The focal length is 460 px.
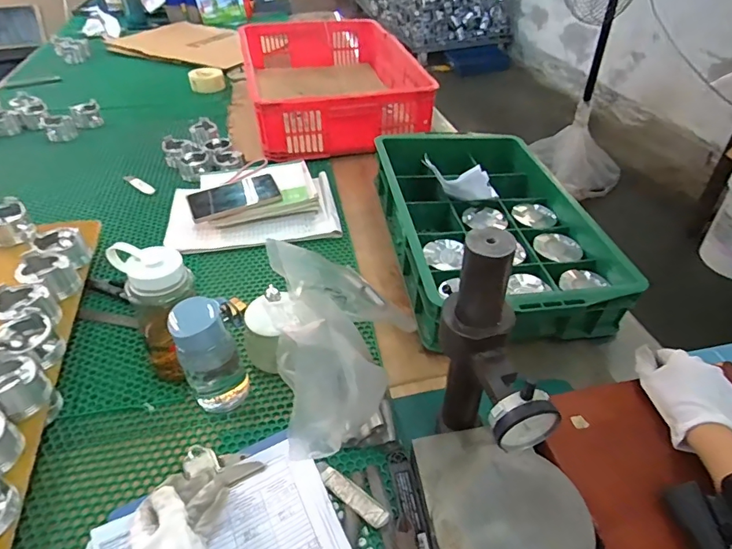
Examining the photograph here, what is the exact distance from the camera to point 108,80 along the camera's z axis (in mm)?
1568

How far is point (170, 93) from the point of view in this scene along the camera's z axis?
4.901ft

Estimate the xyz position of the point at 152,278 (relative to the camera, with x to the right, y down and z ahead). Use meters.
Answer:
(-0.243, 0.005, 0.538)

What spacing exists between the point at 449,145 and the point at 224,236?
519 millimetres

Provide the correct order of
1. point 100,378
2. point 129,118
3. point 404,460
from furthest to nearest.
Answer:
point 129,118 > point 100,378 > point 404,460

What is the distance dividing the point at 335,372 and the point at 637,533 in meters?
0.34

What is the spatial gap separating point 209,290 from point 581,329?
0.61m

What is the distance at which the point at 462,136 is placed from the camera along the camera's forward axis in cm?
99.6

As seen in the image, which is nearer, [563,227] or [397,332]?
[397,332]

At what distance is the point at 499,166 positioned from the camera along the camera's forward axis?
3.276 feet

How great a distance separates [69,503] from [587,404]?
0.61 meters

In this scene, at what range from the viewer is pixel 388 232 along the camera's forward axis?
2.958 feet

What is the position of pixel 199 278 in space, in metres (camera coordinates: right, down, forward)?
(-0.282, 0.008, 0.798)

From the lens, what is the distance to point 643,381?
1.817 feet

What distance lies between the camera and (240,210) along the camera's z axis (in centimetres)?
89.1

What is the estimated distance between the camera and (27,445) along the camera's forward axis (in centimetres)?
50.8

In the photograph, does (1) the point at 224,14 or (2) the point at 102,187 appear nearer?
(2) the point at 102,187

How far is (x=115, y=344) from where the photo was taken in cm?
68.5

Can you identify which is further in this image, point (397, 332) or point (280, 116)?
point (280, 116)

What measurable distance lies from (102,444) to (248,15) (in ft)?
6.90

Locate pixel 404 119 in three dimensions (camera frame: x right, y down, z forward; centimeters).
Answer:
(9.7, -38.1, 113.2)

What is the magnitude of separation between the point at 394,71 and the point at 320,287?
0.99 m

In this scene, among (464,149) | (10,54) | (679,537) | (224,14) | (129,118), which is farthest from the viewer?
(224,14)
